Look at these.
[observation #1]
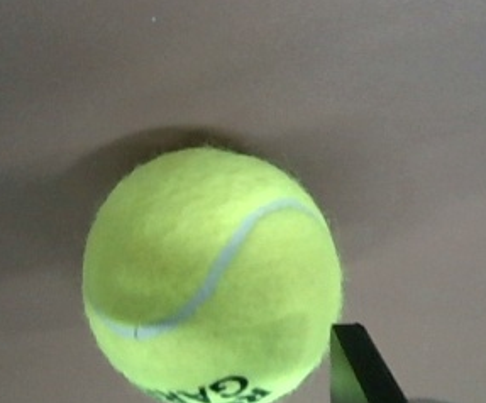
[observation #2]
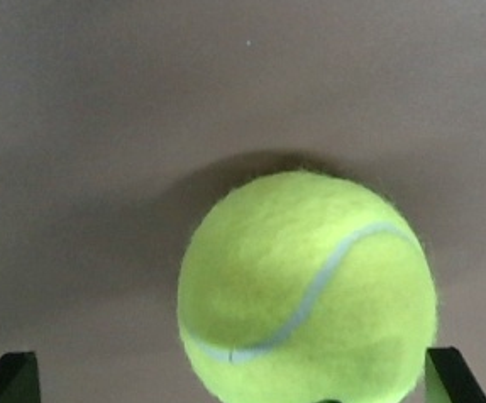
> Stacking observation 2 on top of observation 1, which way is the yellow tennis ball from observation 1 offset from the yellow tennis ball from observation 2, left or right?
left
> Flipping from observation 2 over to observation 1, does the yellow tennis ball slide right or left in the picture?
left
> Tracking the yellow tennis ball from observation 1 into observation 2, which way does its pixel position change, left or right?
right
